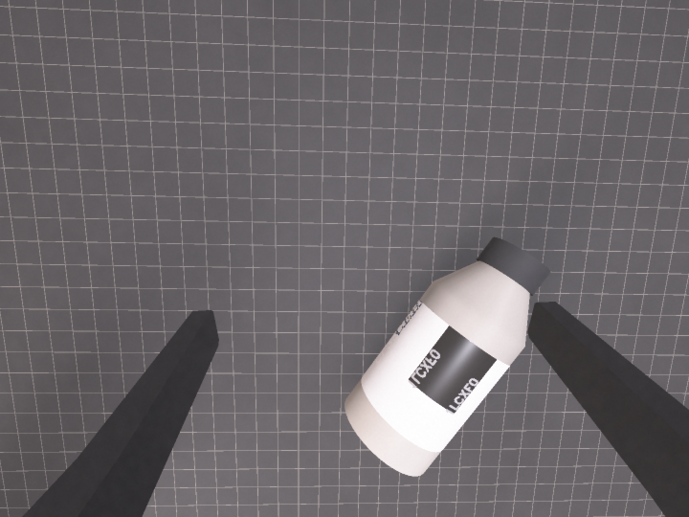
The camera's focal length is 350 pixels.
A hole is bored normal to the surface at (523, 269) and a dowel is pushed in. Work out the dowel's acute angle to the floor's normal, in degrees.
approx. 10°
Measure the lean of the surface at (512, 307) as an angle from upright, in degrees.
approx. 61°
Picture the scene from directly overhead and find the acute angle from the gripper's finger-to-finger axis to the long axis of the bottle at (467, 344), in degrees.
approx. 54°
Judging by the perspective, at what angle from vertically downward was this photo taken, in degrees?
approx. 10°
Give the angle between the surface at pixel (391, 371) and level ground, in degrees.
approx. 61°
